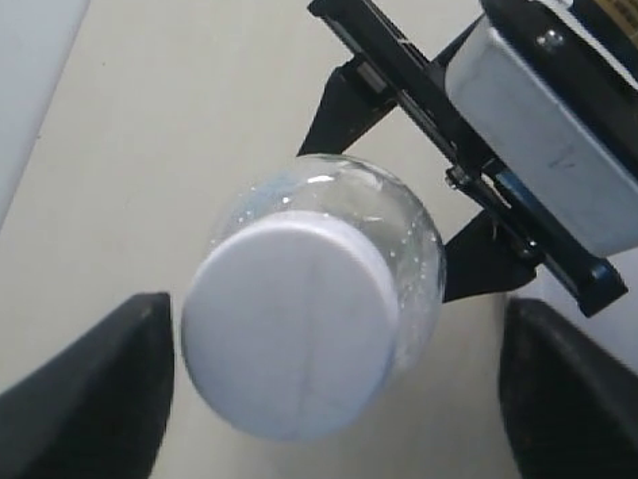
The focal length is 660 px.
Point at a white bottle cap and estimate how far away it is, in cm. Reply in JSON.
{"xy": [292, 305], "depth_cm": 11.0}
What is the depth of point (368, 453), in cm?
31.5
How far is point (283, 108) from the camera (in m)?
0.395
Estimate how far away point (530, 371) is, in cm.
10.5
